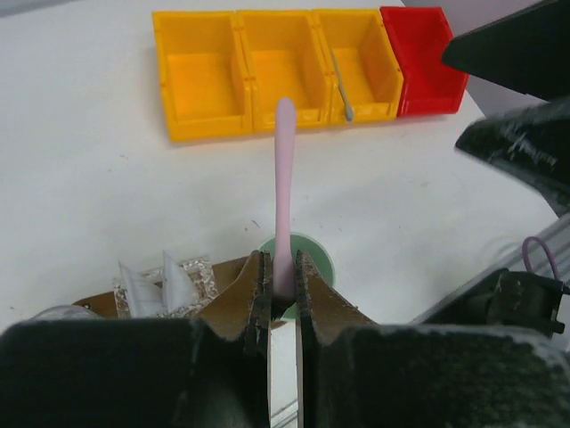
Input: Now find how far the surface at column 0, row 126 is from the surface at column 87, row 219.
Output: 18.7 cm
Input: The surface at column 414, row 200 and the surface at column 87, row 219: which of them is farther from the lens?
Output: the surface at column 414, row 200
Input: Camera-to-surface at column 0, row 126 range?
Output: 48.4 cm
